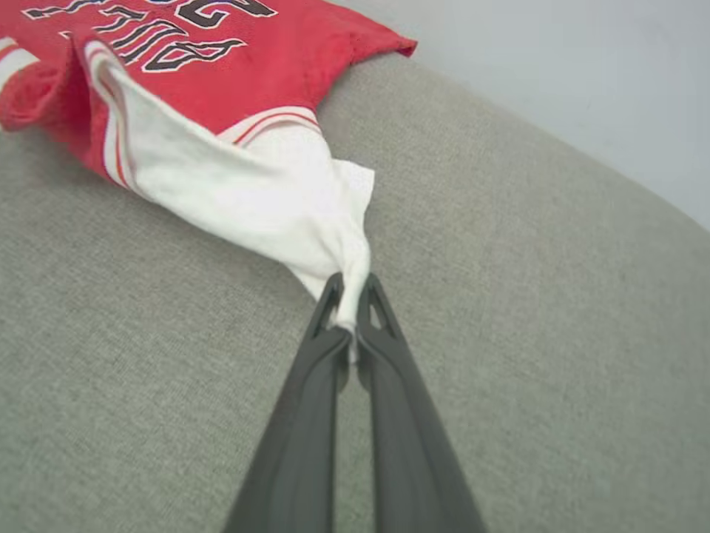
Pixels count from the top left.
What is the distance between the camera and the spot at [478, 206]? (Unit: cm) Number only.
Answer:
24.0
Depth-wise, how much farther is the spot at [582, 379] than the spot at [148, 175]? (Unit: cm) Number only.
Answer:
4.9
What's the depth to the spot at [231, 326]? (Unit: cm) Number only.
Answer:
16.0
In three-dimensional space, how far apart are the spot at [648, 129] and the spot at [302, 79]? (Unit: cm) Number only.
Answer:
43.4
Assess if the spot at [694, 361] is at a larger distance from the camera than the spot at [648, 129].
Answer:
nope
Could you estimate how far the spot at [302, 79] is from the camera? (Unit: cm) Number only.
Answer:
24.0
